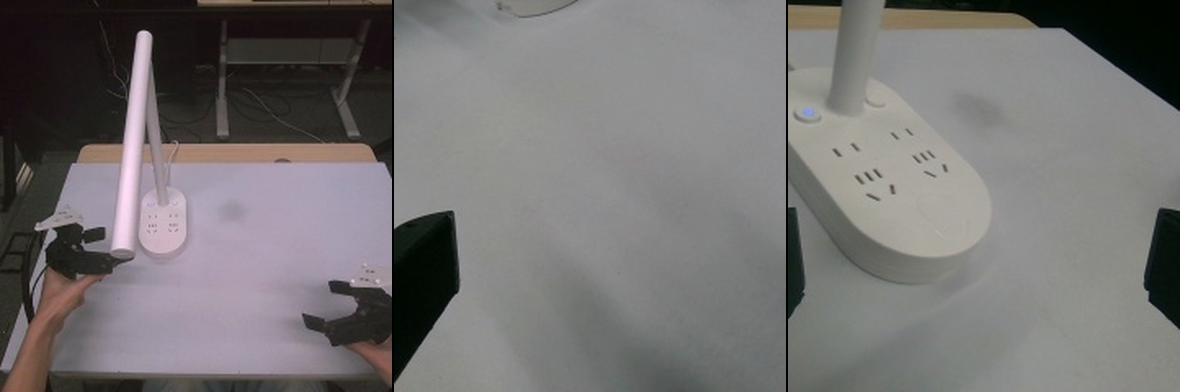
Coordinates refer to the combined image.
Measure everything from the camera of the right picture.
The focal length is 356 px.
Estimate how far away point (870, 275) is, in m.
0.201
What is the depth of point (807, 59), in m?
0.316
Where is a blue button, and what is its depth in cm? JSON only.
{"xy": [808, 113], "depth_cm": 22.0}
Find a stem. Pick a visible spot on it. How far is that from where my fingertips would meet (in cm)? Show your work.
Where the fingertips would meet: at (972, 220), depth ≈ 11.4 cm
Stem: at (852, 49), depth ≈ 20.2 cm
Ahead = object depth − fingertip depth = 20.2 − 11.4 = 8.8 cm
Right of the fingertips ≈ -6.1 cm
Down from the fingertips ≈ -9.1 cm
Straight-line distance = √(ahead² + right² + down²) = √(8.8² + (-6.1)² + (-9.1)²) = 14.1 cm
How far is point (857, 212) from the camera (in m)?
0.187
